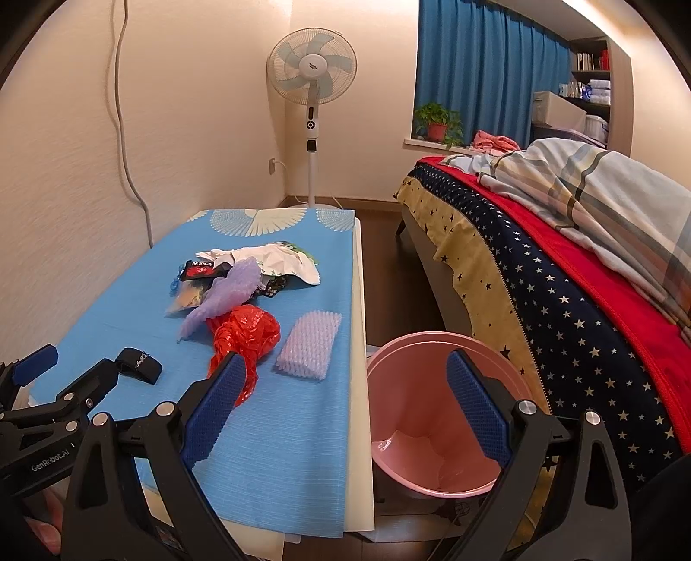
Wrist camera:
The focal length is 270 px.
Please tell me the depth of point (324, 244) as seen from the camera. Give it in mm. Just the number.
530

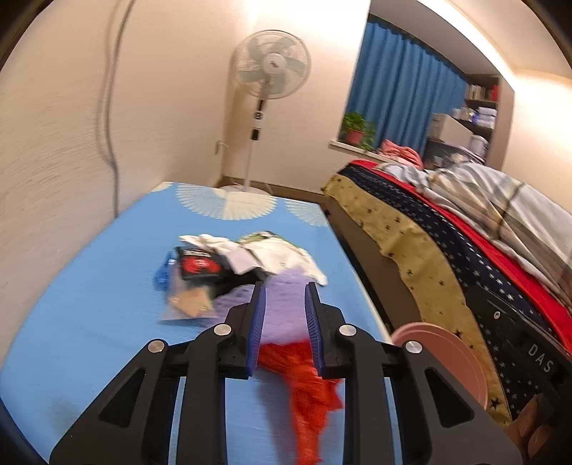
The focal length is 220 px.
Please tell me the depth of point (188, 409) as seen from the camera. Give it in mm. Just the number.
40

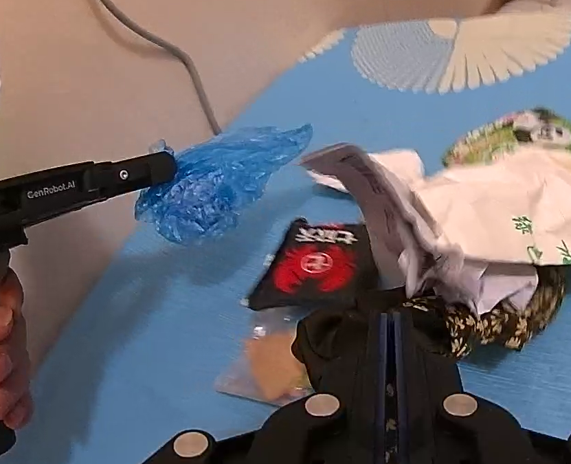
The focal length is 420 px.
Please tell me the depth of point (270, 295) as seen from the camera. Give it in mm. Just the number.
238

